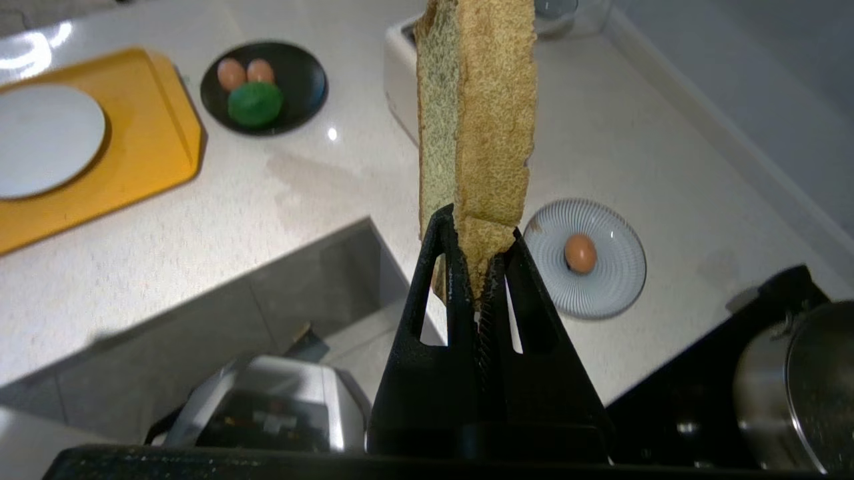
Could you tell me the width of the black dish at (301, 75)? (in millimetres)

206 millimetres.

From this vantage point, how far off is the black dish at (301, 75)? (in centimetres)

74.0 centimetres.

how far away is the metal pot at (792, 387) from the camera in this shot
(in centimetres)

46.6 centimetres.

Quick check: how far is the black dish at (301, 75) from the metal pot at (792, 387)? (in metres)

0.812 metres.

